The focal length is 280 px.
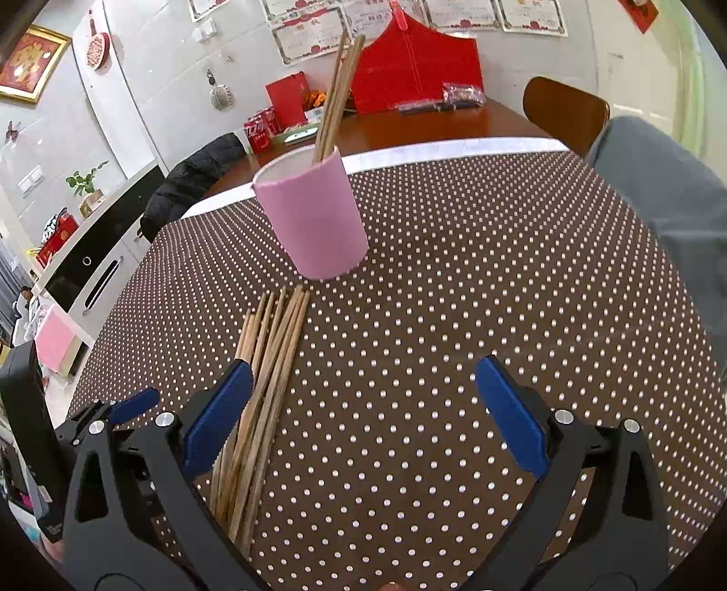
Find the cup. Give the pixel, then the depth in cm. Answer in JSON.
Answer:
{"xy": [313, 216], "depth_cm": 22.5}

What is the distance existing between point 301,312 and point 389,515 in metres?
0.181

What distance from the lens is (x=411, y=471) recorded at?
0.449 feet

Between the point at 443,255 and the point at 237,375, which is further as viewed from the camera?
the point at 443,255

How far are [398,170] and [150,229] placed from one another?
654 mm

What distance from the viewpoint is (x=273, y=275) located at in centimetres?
30.0

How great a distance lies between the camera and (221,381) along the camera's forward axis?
0.086 metres

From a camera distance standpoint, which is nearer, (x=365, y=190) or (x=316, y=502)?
(x=316, y=502)

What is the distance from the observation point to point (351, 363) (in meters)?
0.204

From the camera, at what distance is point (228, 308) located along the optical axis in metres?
0.281

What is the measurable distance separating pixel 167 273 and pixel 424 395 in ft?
1.436

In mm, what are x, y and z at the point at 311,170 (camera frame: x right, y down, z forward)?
(-41, -83, 200)

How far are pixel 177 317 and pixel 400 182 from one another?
34.9cm

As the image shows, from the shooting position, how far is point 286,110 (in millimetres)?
819

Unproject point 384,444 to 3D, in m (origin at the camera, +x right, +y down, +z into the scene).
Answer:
(0.012, 0.103, 0.154)

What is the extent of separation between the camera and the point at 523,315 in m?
0.187

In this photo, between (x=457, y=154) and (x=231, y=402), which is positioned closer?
(x=231, y=402)

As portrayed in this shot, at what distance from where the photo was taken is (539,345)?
16.8cm
